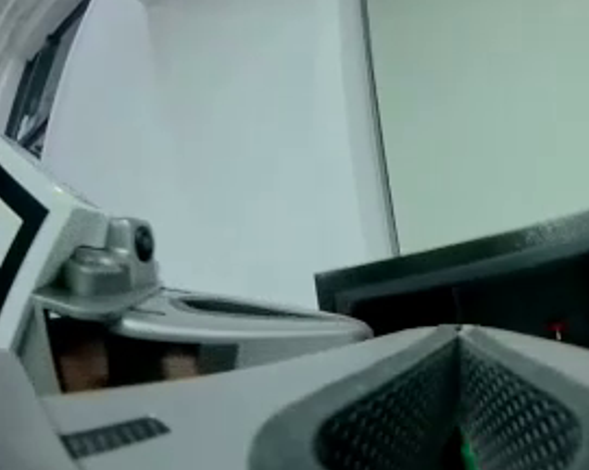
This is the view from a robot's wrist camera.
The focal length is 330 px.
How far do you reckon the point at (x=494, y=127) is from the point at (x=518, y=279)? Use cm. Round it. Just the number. 80
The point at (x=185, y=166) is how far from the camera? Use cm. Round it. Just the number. 133
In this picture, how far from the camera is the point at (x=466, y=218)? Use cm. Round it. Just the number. 87
